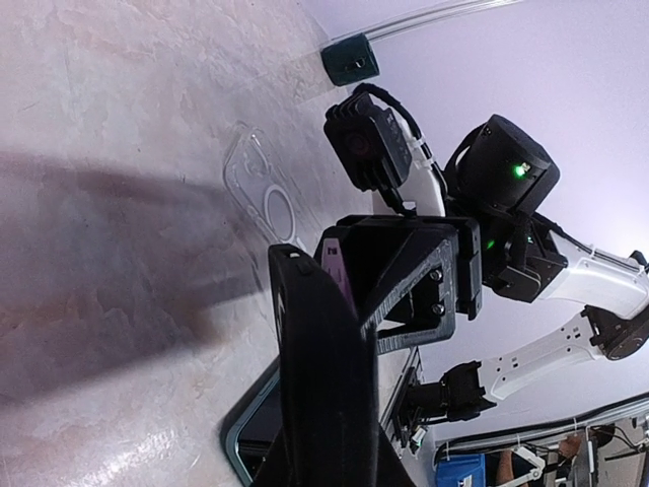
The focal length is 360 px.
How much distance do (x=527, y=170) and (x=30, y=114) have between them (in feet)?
0.978

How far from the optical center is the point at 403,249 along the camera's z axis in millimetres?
184

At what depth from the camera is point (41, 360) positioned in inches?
3.96

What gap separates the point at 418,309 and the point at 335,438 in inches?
6.42

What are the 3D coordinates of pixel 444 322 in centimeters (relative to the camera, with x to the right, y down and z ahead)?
(7.0, 4.6, 20.0)

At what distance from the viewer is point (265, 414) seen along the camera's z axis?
206 millimetres

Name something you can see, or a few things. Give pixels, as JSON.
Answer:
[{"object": "clear case", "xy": [258, 193]}]

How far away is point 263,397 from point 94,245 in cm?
14.1

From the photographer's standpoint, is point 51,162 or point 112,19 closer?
point 51,162

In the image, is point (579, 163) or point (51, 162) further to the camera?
point (579, 163)

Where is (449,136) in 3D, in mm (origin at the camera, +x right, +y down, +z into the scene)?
(272, -236, 731)

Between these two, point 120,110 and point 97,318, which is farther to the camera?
point 120,110

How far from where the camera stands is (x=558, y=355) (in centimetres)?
46.5

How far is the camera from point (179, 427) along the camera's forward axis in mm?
155

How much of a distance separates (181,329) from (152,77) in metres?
0.154

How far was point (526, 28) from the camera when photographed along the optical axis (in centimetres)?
64.2

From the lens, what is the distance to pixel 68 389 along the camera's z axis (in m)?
0.108

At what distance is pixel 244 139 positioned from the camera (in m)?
0.283
